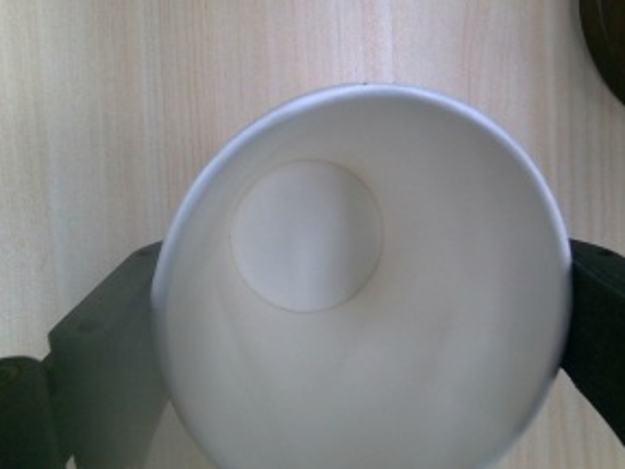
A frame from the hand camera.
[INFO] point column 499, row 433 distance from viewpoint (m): 0.083
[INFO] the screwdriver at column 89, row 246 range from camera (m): Not found
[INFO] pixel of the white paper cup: column 358, row 291
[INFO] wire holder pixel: Not found
